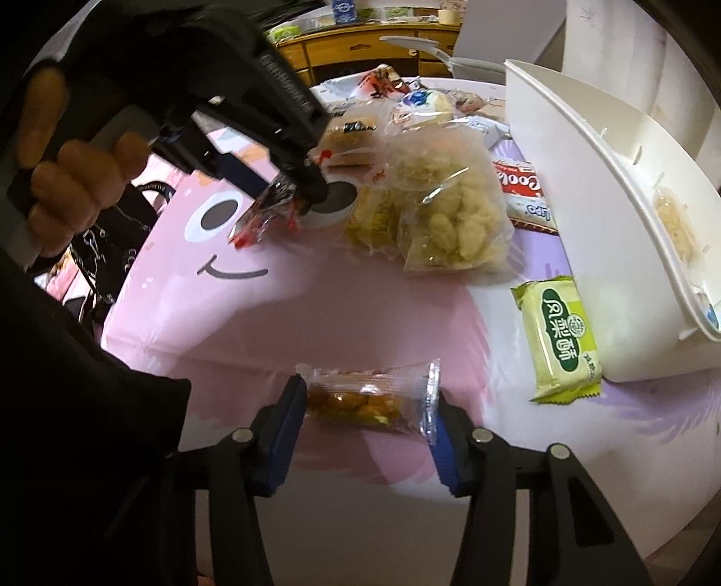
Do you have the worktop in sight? yes
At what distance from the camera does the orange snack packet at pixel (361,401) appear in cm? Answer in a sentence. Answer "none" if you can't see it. Seen from the camera, the orange snack packet at pixel (361,401) lies at a depth of 11.4 centimeters.
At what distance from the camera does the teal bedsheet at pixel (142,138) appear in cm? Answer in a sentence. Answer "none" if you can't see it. none
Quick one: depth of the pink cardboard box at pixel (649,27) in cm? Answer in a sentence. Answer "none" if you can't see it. none
